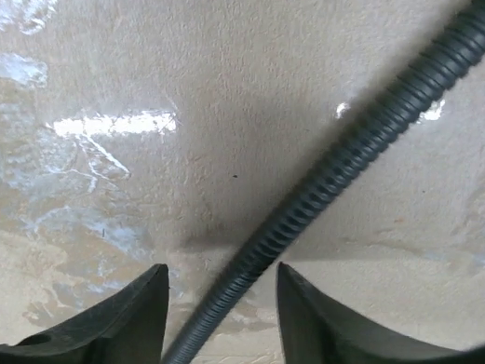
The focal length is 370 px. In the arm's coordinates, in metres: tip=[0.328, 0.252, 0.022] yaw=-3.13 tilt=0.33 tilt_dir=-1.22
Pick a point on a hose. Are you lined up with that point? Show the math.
Hose: at (474, 32)
Going straight down, the gripper lands at: (224, 254)
Offset right in the image ≈ 0.070 m
Offset up in the image ≈ 0.087 m
Image right, in the arm's axes = (cos(yaw), sin(yaw)) = (cos(-3.13), sin(-3.13)) = (-1.000, -0.012)
Image up, in the arm's axes = (-sin(yaw), cos(yaw)) = (0.012, -1.000)
Move = offset right × image right + offset up × image up = 0.070 × (-1.000, -0.012) + 0.087 × (0.012, -1.000) = (-0.069, -0.088) m
Target = tip + move = (0.328, 0.252) + (-0.069, -0.088) = (0.259, 0.164) m
Length of the move = √((-0.069)² + (-0.088)²) = 0.112 m
Lined up (within 0.02 m)? 0.112 ≥ 0.02, so no
